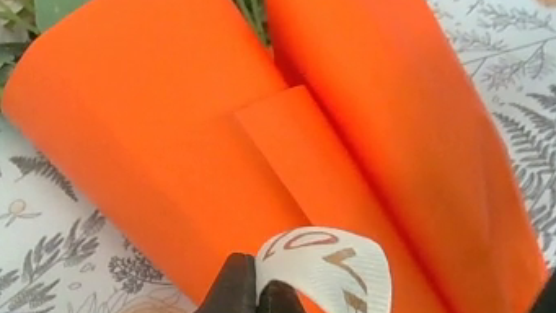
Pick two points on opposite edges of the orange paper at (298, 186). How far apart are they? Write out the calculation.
Actual size: about 14.6 cm
Edge pixels: (168, 277), (463, 73)
Size in the image = sqrt((463 - 168)^2 + (277 - 73)^2) = 359 px
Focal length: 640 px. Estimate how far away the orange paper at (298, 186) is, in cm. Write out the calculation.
Distance = focal length * actual size / size in the image = 640 * 14.6 / 359 = 26.0 cm
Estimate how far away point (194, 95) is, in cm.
24.6
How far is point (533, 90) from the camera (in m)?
0.359
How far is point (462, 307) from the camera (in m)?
0.218
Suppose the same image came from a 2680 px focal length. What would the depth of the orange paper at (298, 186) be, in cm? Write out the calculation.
Distance = focal length * actual size / size in the image = 2680 * 14.6 / 359 = 109.0 cm
